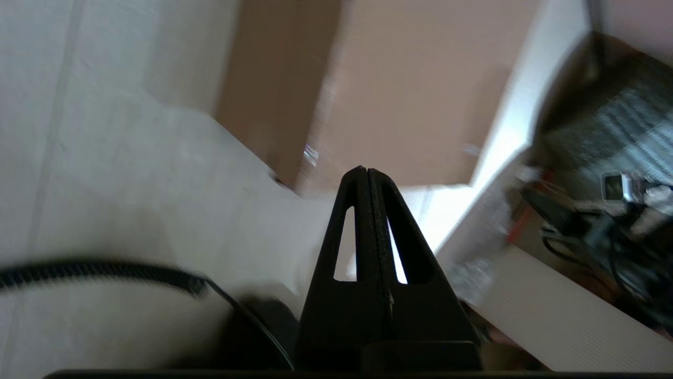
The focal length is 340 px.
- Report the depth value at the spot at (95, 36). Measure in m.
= 0.290
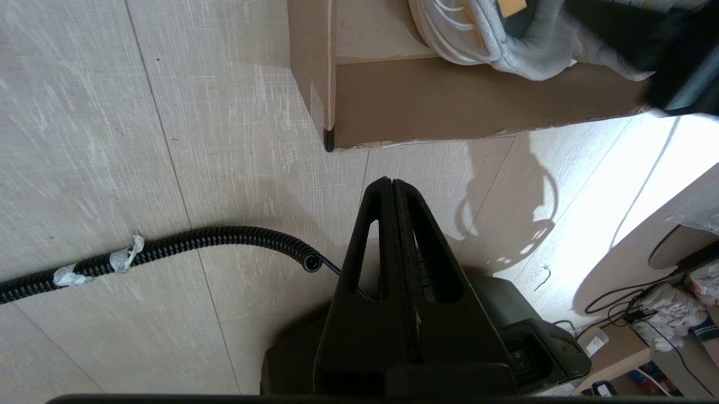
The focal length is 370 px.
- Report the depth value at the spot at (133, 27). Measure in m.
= 0.277
